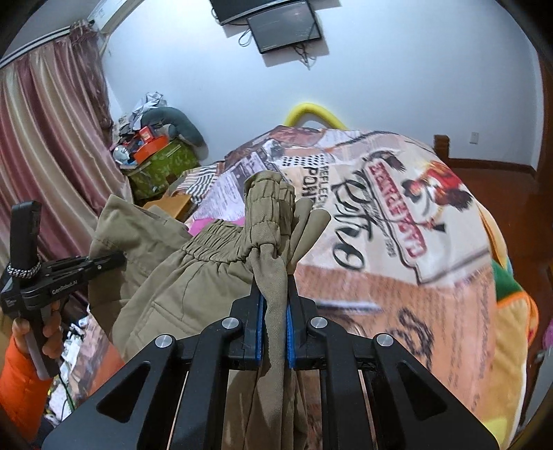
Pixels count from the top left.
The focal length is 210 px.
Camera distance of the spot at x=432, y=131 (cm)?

102 cm.

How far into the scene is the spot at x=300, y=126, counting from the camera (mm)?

1320 mm.

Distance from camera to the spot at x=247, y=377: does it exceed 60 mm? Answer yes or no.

Yes.

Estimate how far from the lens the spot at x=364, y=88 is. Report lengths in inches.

40 in.

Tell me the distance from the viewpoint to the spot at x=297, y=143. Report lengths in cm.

62 cm.

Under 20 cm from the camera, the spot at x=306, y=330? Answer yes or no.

Yes.

